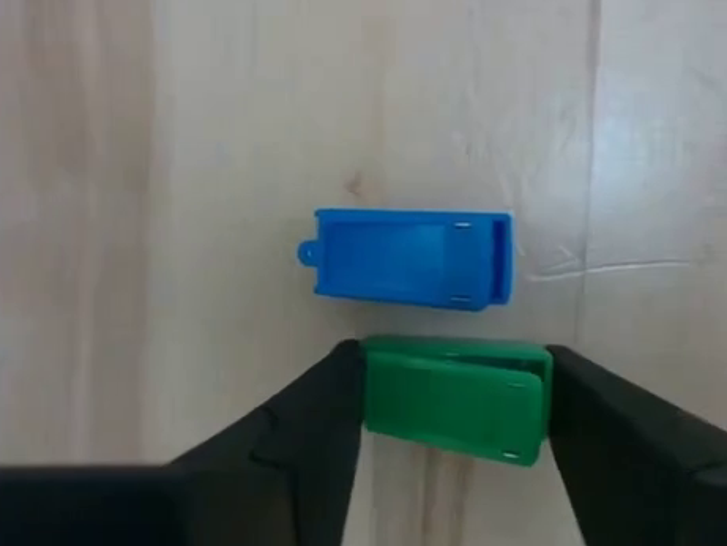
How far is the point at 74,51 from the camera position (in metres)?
0.116

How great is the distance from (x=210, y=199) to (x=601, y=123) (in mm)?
84

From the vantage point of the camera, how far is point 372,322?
0.365ft

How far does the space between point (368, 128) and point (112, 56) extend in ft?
0.189

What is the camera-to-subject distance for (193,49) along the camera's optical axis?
0.112m

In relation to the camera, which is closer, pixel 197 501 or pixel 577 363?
pixel 197 501

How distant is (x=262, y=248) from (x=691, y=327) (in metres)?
0.093

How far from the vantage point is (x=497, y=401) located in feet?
0.287

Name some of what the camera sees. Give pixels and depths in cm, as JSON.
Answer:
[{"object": "small green stapler", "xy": [456, 401], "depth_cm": 9.0}]

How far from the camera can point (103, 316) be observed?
0.393 feet

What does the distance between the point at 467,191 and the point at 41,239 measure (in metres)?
0.095

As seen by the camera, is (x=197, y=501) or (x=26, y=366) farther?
(x=26, y=366)

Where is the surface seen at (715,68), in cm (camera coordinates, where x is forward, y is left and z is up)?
(9.8, -7.1, 4.1)

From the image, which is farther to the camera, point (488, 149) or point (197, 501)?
point (488, 149)

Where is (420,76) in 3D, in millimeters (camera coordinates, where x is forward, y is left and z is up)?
(106, -12, 41)

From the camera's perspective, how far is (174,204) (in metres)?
0.116

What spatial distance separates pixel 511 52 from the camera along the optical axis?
0.103 metres

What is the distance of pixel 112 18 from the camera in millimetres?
114
